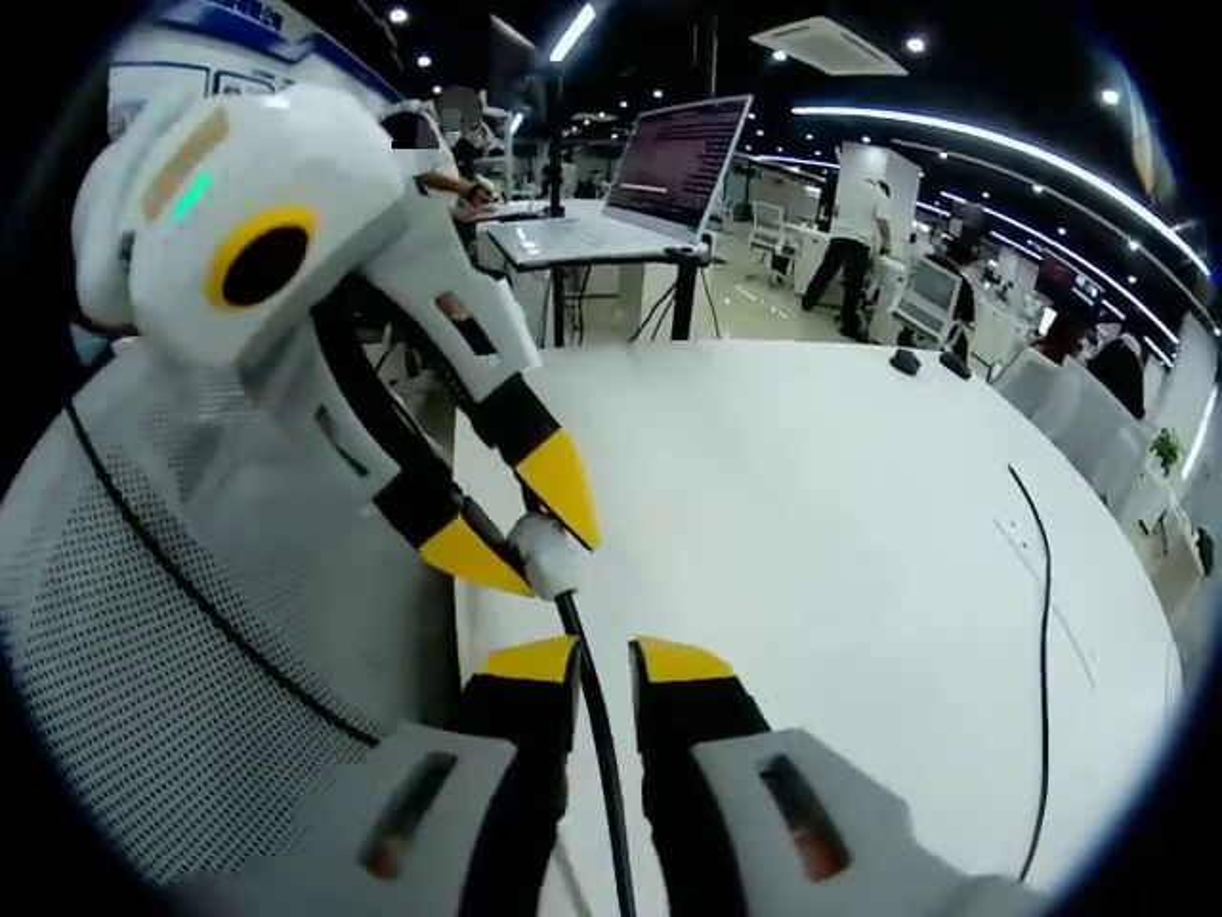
Guess how far the gland is from the lens. Measure in cm. No need to be exact. Tell me briefly.
The estimated depth of the gland from the camera is 13 cm.
How wide is the gland, so I know how far to open the claw? Measure in cm. No need to be exact. Tell me briefly.
In reality, the gland is 2 cm wide.
How long would the gland be if I held it up to a ruler? Measure in cm. No need to be exact. Tell me briefly.
At full length, the gland measures close to 3 cm.
